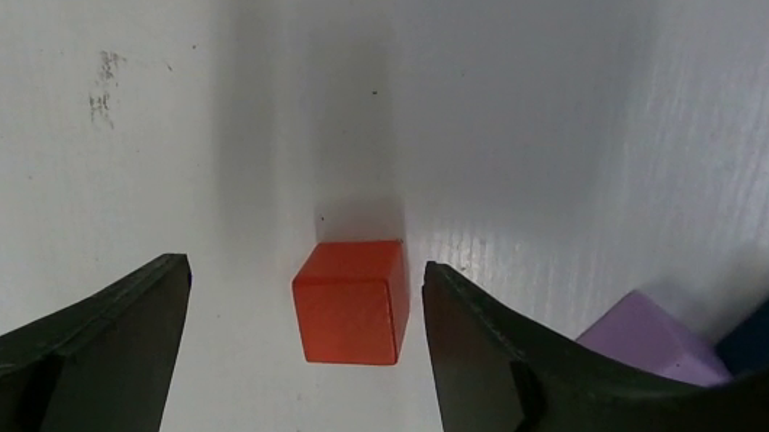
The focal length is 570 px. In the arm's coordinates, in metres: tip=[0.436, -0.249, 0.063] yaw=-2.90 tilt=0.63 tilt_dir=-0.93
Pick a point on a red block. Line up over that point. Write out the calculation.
Red block: pixel (351, 284)
Spot straight below the gripper: (345, 219)
Offset right in the image ≈ 0.010 m
Offset up in the image ≈ -0.009 m
Image right, in the arm's axes = (cos(yaw), sin(yaw)) = (cos(-2.90), sin(-2.90)) = (-0.971, -0.239)
Image up, in the arm's axes = (-sin(yaw), cos(yaw)) = (0.239, -0.971)
Move = offset right × image right + offset up × image up = 0.010 × (-0.971, -0.239) + (-0.009) × (0.239, -0.971) = (-0.012, 0.006) m
New position = tip + move = (0.436, -0.249) + (-0.012, 0.006) = (0.424, -0.243) m
Distance to move = √((-0.012)² + 0.006²) = 0.013 m
Lined up to begin with (within 0.02 m)? 0.013 < 0.02, so yes
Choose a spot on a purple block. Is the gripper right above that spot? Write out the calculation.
Purple block: pixel (639, 335)
Spot straight below the gripper: (345, 219)
Offset right in the image ≈ 0.092 m
Offset up in the image ≈ -0.024 m
Image right, in the arm's axes = (cos(yaw), sin(yaw)) = (cos(-2.90), sin(-2.90)) = (-0.971, -0.239)
Image up, in the arm's axes = (-sin(yaw), cos(yaw)) = (0.239, -0.971)
Move = offset right × image right + offset up × image up = 0.092 × (-0.971, -0.239) + (-0.024) × (0.239, -0.971) = (-0.095, 0.001) m
New position = tip + move = (0.436, -0.249) + (-0.095, 0.001) = (0.341, -0.248) m
Distance to move = √((-0.095)² + 0.001²) = 0.095 m
Lined up (within 0.02 m)? 0.095 ≥ 0.02, so no
